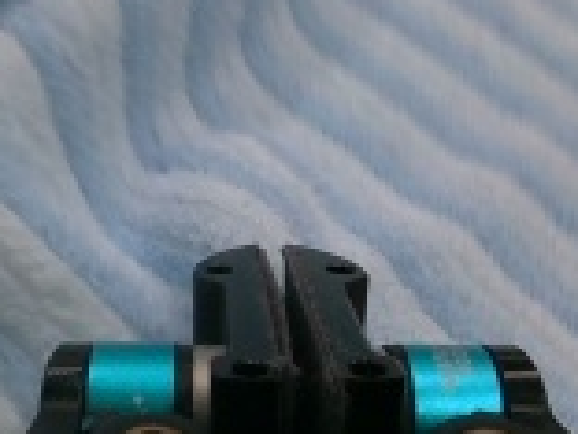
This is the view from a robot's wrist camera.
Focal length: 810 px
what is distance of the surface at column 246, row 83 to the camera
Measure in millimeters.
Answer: 172 mm.
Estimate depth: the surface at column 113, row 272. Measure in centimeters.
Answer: 11.8 cm.
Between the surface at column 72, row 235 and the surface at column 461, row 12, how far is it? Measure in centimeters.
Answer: 12.1 cm.
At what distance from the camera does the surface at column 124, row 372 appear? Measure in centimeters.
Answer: 8.3 cm.
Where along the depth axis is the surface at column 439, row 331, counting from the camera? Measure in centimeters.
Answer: 12.8 cm.
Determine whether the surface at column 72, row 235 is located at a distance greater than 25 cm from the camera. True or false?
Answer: False.
